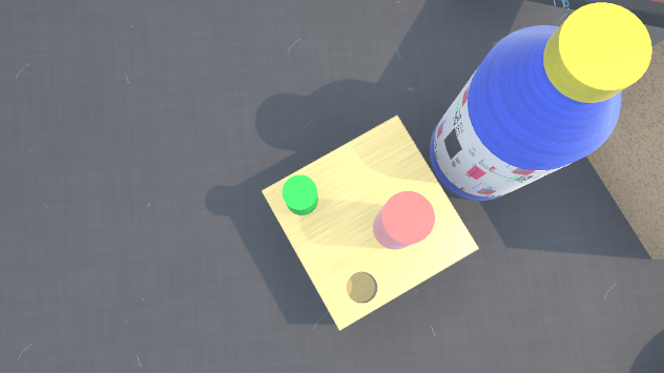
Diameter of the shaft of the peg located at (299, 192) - 1.7 centimetres
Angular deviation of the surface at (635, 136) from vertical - 0°
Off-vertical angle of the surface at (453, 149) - 0°
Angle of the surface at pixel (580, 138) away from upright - 28°
